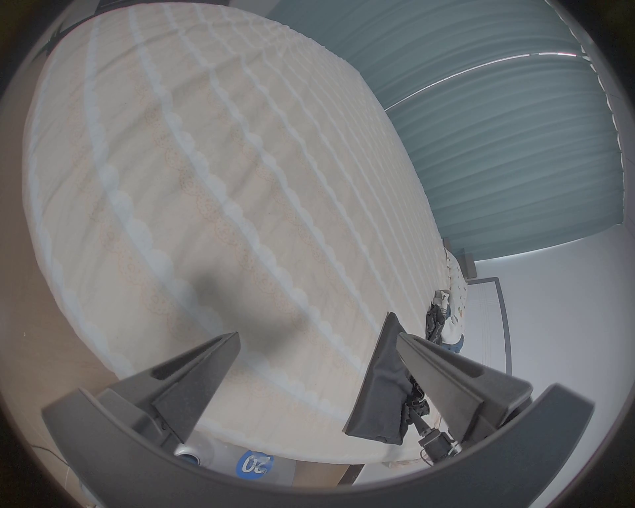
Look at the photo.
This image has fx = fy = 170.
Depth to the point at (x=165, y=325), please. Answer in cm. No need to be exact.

9

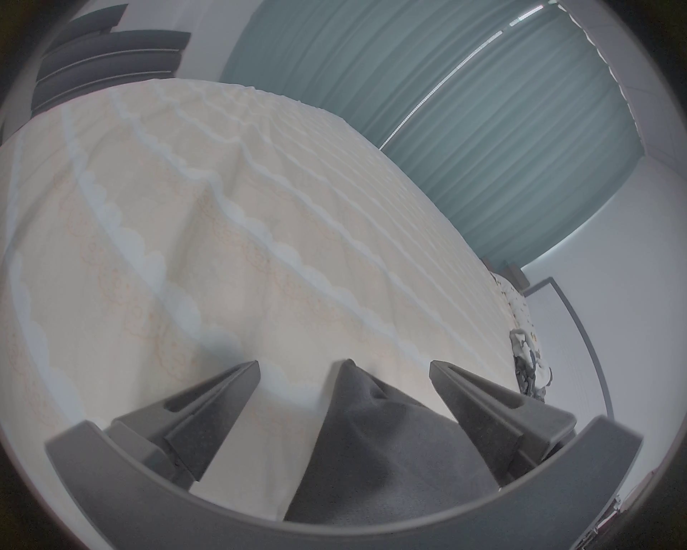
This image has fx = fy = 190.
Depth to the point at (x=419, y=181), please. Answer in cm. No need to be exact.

128

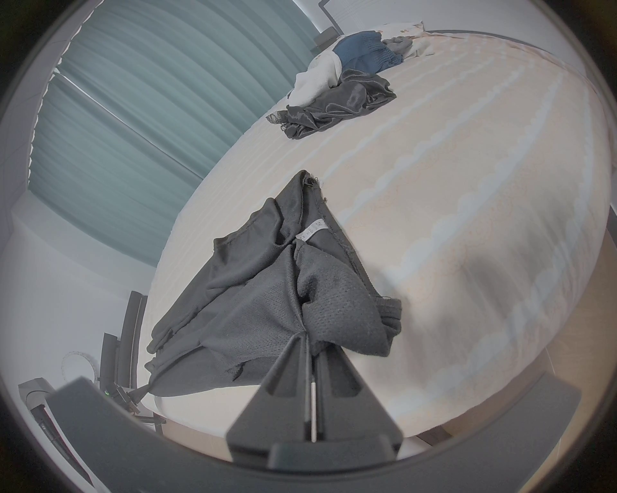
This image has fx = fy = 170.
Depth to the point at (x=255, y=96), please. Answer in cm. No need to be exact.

107

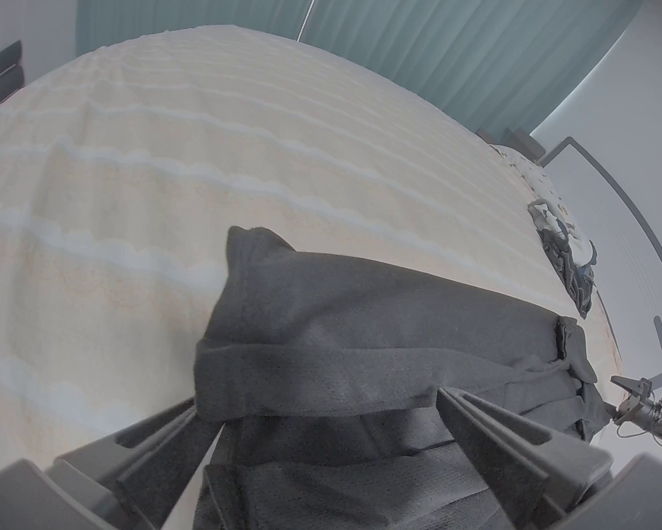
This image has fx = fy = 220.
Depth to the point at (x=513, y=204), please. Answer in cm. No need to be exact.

51

